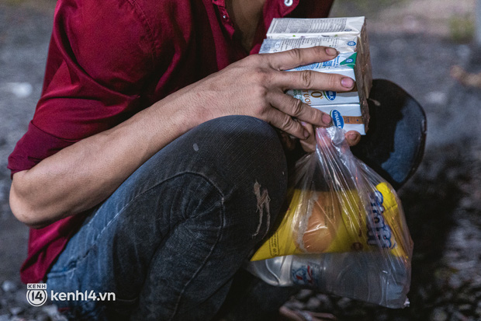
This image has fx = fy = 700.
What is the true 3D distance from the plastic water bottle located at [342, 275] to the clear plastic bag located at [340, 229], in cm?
6.6 cm

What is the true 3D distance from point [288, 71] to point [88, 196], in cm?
24.4 cm

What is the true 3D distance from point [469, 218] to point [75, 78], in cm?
68.8 cm

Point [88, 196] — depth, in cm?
73.6 cm

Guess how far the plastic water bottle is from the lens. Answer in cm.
78.1 cm

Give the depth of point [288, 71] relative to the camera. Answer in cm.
71.3 cm

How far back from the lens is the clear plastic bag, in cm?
74.4 cm

